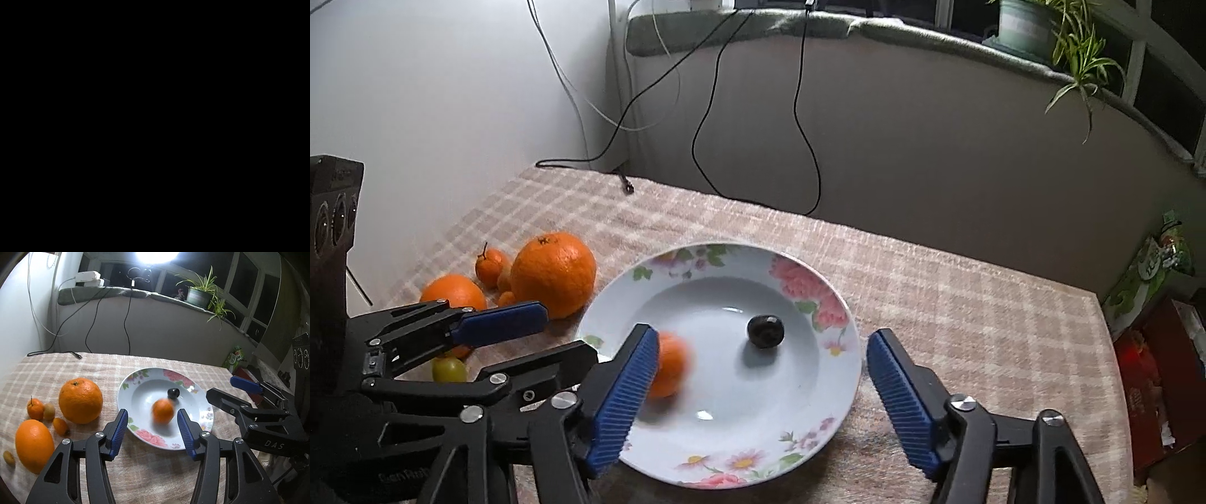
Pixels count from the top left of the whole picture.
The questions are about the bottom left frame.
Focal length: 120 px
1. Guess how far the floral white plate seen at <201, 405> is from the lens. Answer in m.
0.224 metres.
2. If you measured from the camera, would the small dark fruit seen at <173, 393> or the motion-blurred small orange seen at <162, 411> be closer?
The motion-blurred small orange.
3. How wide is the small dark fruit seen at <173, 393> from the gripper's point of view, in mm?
25 millimetres.
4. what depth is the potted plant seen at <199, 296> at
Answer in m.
0.513 metres.
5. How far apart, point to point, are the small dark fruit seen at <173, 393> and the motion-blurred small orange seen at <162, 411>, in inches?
2.7 inches.
